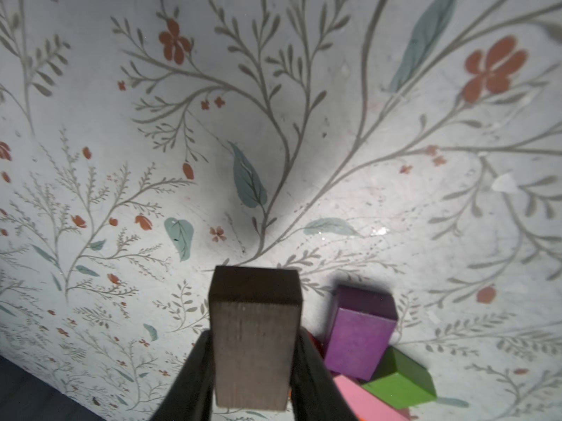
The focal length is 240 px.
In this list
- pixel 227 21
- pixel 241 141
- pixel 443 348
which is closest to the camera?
pixel 227 21

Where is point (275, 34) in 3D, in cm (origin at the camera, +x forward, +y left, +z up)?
(8.0, 0.2, 5.6)

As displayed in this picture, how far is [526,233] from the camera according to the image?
10.3cm

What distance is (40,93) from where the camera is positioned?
0.347ft

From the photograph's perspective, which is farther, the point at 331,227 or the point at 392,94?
the point at 331,227

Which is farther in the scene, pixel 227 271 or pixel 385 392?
pixel 385 392

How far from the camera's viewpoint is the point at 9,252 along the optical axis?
0.627ft

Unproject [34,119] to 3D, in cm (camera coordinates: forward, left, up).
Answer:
(11.4, 13.4, 4.6)

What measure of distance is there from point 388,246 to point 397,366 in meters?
0.076

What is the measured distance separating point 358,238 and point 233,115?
78mm

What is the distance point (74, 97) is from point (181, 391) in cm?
12.8

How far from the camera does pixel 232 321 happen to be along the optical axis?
0.251 feet

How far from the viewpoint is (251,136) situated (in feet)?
0.328

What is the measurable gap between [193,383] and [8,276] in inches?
11.67

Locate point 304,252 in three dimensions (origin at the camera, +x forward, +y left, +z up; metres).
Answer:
(0.128, -0.012, -0.021)

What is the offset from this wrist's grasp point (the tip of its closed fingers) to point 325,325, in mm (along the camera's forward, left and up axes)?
(62, -37, -20)

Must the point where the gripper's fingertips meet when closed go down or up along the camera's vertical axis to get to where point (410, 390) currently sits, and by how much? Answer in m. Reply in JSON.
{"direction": "down", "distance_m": 0.049}

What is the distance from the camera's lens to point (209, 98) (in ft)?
0.310

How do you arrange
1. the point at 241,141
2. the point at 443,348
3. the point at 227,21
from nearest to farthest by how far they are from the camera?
the point at 227,21, the point at 241,141, the point at 443,348

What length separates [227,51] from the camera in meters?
0.085

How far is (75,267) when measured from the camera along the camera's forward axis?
0.593 ft

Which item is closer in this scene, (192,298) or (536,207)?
(536,207)

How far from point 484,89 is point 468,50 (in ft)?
0.042

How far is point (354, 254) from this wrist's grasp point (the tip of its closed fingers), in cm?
6.0

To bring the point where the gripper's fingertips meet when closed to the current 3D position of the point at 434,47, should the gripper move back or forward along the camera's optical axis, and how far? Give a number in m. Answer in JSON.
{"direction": "back", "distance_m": 0.019}

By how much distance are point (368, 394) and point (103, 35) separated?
23.0 centimetres

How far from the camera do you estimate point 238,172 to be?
0.361ft
